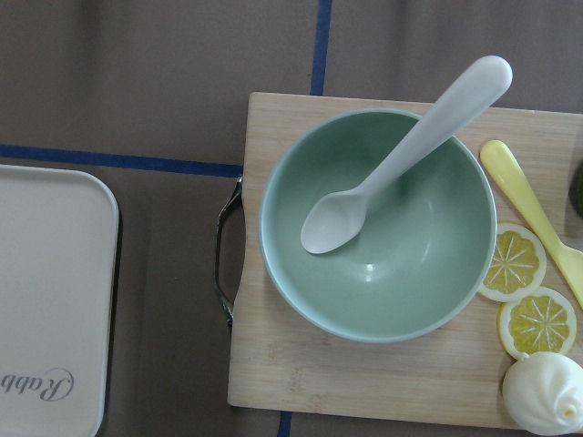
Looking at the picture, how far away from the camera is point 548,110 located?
1.062ft

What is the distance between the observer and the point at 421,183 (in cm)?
27.6

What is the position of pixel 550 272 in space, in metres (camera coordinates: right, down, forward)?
(0.192, 0.041, 0.312)

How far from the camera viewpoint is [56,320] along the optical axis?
1.104 feet

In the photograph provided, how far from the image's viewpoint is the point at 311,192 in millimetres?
286

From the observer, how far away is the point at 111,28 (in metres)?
0.333

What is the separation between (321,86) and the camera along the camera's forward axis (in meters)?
0.328

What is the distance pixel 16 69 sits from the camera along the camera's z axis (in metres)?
0.336

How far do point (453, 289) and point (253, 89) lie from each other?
0.681 feet

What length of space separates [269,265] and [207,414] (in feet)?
0.543

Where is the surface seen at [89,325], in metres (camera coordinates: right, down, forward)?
(-0.162, 0.086, 0.336)

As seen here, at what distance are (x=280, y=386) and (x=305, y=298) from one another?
97 millimetres

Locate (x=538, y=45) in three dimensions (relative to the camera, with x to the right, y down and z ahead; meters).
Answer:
(0.189, -0.132, 0.323)

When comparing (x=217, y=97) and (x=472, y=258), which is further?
(x=217, y=97)

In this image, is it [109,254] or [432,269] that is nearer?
[432,269]

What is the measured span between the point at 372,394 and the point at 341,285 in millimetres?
97

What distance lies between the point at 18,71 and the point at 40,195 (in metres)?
0.101

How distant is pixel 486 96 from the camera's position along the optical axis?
0.709 ft

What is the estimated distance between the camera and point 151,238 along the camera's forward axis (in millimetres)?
337

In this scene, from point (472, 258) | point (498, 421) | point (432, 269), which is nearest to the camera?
point (472, 258)

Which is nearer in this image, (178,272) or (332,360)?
(332,360)

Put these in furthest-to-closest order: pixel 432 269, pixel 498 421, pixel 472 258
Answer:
1. pixel 498 421
2. pixel 432 269
3. pixel 472 258

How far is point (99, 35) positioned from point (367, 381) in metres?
0.340
